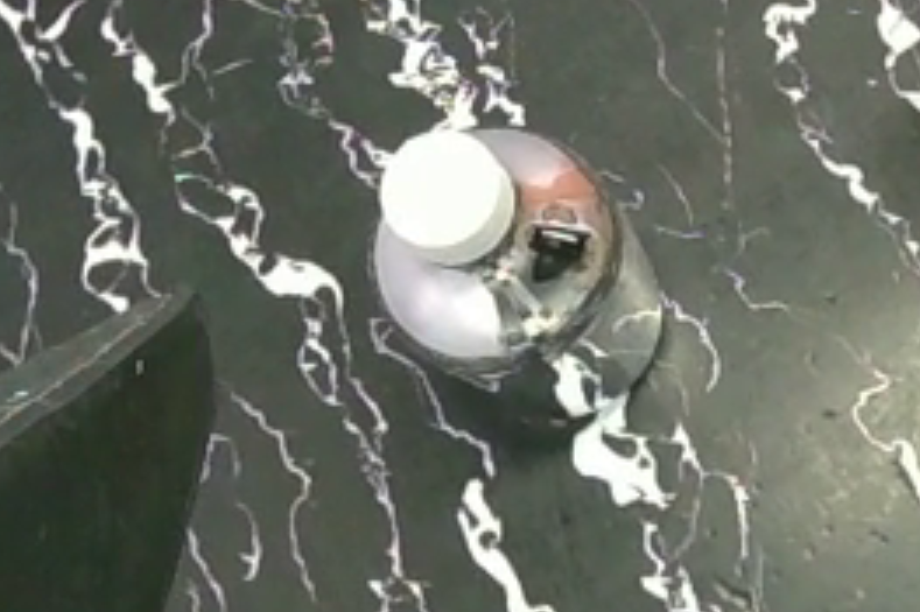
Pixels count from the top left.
Measured across, the white cap seen at x=446, y=190 comes to 34 millimetres.
The white-capped bottle seen at x=505, y=260 lies at roughly 364 millimetres from the camera.
